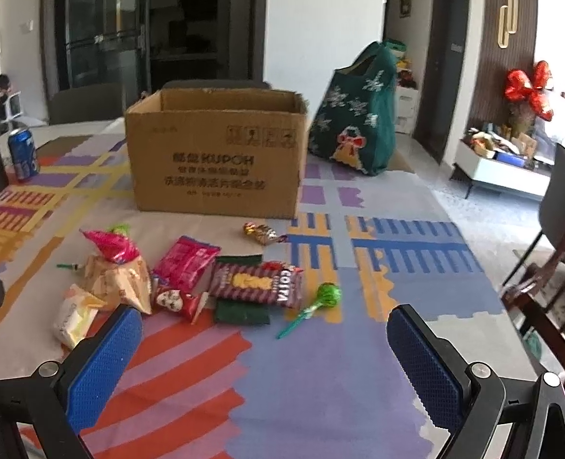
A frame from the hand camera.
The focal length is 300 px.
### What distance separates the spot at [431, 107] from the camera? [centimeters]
The camera is 310 centimeters from the spot at [431, 107].

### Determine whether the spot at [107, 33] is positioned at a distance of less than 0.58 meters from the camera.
no

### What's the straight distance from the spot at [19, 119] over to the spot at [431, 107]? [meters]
Close to 4.14 meters.

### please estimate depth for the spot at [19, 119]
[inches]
Estimated at 55 inches.

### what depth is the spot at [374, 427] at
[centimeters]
19 centimeters from the camera.

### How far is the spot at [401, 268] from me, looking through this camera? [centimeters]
The spot at [401, 268] sits about 35 centimeters away.

